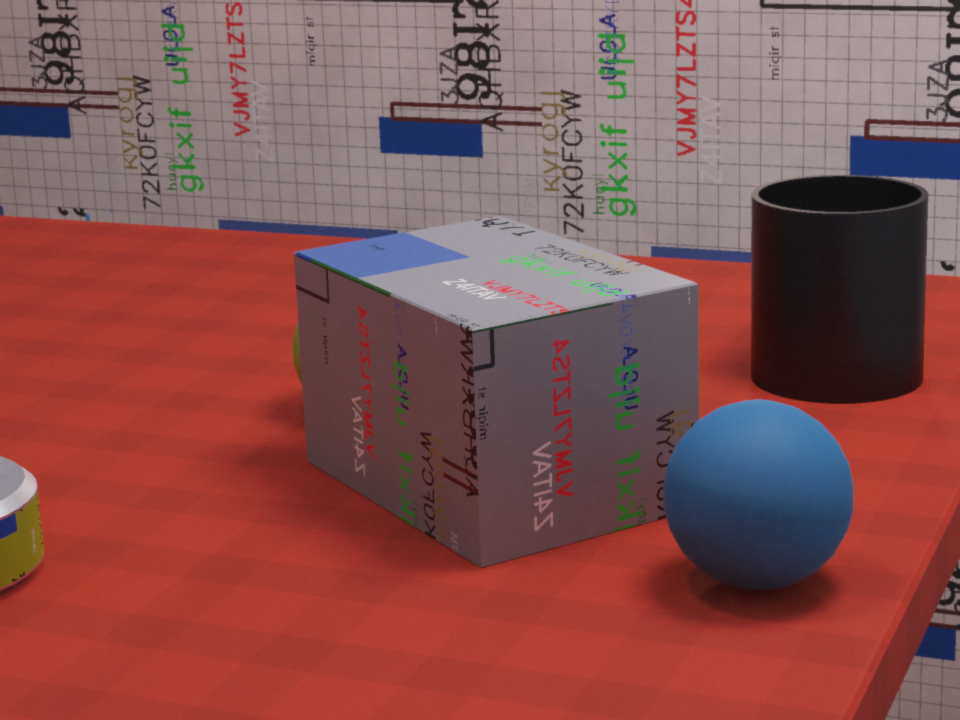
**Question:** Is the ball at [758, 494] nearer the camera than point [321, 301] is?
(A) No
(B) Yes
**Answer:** B

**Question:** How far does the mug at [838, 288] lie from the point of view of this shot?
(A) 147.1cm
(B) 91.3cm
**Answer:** B

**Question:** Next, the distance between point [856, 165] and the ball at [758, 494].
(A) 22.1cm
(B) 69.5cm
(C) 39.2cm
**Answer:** B

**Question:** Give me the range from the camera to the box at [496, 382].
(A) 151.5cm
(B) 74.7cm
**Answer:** B

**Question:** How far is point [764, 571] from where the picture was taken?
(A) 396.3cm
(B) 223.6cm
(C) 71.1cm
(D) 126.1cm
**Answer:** C

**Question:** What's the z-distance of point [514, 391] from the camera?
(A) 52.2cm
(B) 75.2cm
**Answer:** B

